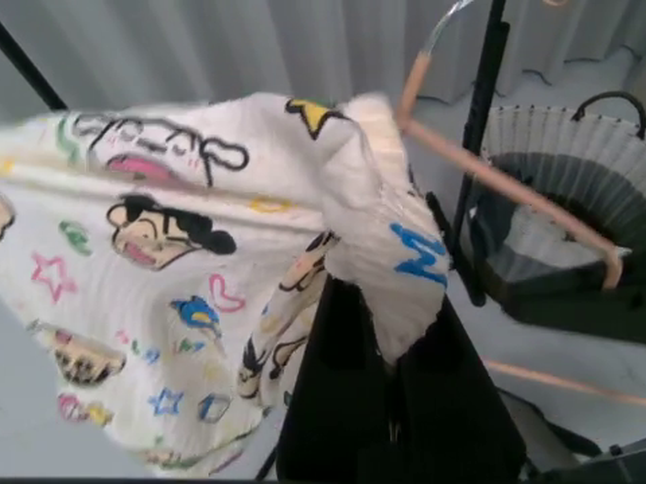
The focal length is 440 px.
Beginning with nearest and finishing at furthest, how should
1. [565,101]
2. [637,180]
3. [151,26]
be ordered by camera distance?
1. [637,180]
2. [151,26]
3. [565,101]

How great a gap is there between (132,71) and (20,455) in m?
1.104

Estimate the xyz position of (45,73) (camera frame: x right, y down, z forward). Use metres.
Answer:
(-0.754, -0.460, 1.194)

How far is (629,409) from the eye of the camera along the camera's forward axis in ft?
3.460

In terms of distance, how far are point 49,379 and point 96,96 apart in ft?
2.804

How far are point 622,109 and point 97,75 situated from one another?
1.759 m

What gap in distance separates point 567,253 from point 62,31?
1.347 m

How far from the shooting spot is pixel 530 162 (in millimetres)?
1124

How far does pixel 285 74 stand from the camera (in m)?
1.383

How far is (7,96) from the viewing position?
4.051ft

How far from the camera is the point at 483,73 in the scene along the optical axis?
0.786m

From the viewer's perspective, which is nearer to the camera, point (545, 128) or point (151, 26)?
point (545, 128)

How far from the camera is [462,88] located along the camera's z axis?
5.222 ft

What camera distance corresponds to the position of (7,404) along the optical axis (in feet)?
4.126

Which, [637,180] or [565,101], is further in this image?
[565,101]

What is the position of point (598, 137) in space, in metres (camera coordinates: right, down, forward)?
(0.636, -0.241, 0.979)

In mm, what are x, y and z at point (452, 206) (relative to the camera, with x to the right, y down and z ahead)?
(426, -115, 1411)

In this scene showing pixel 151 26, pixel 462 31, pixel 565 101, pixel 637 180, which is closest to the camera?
pixel 637 180

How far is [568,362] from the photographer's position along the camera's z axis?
3.698 feet

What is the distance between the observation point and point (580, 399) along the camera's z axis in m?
1.078

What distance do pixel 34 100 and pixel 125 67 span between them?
0.934ft

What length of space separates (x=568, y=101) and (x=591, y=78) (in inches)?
6.47
